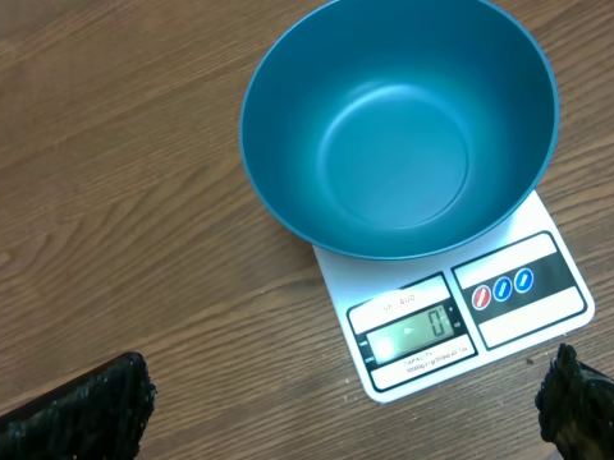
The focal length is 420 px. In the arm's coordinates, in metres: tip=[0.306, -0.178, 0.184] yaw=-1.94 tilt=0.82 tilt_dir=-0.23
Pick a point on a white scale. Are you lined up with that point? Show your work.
White scale: at (443, 312)
Spot straight below the gripper: (392, 382)
Error right in the picture ≈ 0.034 m
Error up in the picture ≈ 0.042 m
Picture right, in the arm's axes = (cos(yaw), sin(yaw)) = (cos(-1.94), sin(-1.94)) = (-0.361, -0.933)
Picture up, in the arm's axes = (-sin(yaw), cos(yaw)) = (0.933, -0.361)
Move = error right × picture right + error up × picture up = 0.034 × (-0.361, -0.933) + 0.042 × (0.933, -0.361) = (0.027, -0.047) m
Target = tip + move = (0.306, -0.178) + (0.027, -0.047) = (0.333, -0.225) m
Length of the move = √(0.027² + (-0.047)²) = 0.054 m
Lined up (within 0.02 m)? 0.054 ≥ 0.02, so no
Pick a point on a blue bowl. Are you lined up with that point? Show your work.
Blue bowl: at (402, 106)
Spot straight below the gripper: (392, 382)
Error right in the picture ≈ 0.013 m
Error up in the picture ≈ 0.181 m
Picture right, in the arm's axes = (cos(yaw), sin(yaw)) = (cos(-1.94), sin(-1.94)) = (-0.361, -0.933)
Picture up, in the arm's axes = (-sin(yaw), cos(yaw)) = (0.933, -0.361)
Move = error right × picture right + error up × picture up = 0.013 × (-0.361, -0.933) + 0.181 × (0.933, -0.361) = (0.164, -0.077) m
Target = tip + move = (0.306, -0.178) + (0.164, -0.077) = (0.470, -0.255) m
Length of the move = √(0.164² + (-0.077)²) = 0.181 m
Lined up (within 0.02 m)? 0.181 ≥ 0.02, so no
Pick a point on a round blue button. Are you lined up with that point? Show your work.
Round blue button: at (525, 279)
Spot straight below the gripper: (392, 382)
Error right in the picture ≈ 0.086 m
Error up in the picture ≈ 0.062 m
Picture right, in the arm's axes = (cos(yaw), sin(yaw)) = (cos(-1.94), sin(-1.94)) = (-0.361, -0.933)
Picture up, in the arm's axes = (-sin(yaw), cos(yaw)) = (0.933, -0.361)
Move = error right × picture right + error up × picture up = 0.086 × (-0.361, -0.933) + 0.062 × (0.933, -0.361) = (0.027, -0.103) m
Target = tip + move = (0.306, -0.178) + (0.027, -0.103) = (0.333, -0.281) m
Length of the move = √(0.027² + (-0.103)²) = 0.106 m
Lined up (within 0.02 m)? 0.106 ≥ 0.02, so no
